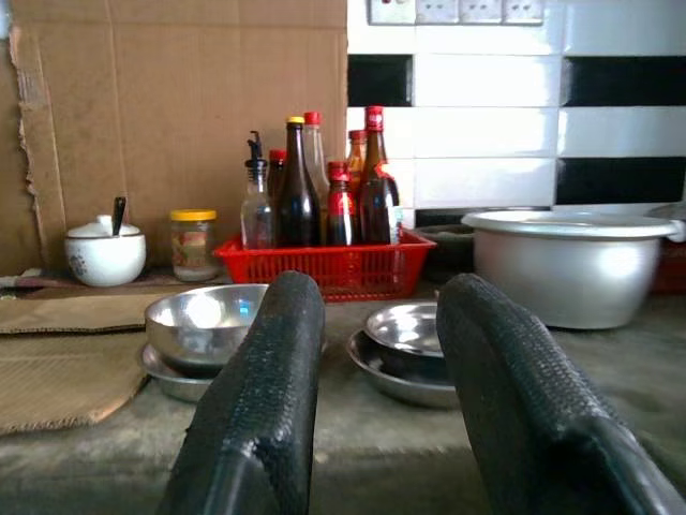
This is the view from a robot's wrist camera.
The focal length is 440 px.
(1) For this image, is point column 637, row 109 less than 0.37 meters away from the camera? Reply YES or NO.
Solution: NO.
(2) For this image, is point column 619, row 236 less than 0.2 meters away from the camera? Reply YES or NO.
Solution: NO.
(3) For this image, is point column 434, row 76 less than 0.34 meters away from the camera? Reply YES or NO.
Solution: NO.
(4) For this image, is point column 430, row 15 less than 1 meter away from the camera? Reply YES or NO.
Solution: YES.
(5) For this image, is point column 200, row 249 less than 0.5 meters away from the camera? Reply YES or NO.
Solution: NO.
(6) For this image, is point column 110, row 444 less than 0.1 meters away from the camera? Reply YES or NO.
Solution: NO.
